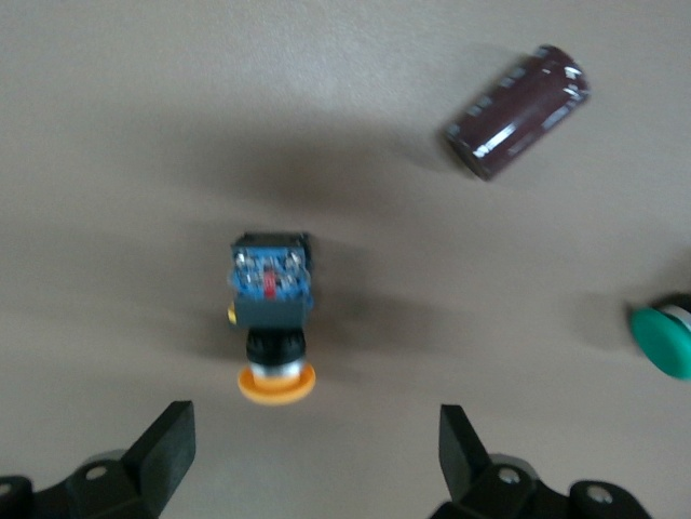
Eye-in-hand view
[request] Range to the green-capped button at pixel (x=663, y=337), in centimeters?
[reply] About 20.6 cm
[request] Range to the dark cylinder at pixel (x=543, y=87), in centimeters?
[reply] About 16.5 cm
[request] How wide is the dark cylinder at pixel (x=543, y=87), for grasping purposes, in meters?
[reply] About 0.028 m
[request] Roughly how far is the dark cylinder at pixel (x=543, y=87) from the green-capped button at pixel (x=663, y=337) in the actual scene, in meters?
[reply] About 0.140 m
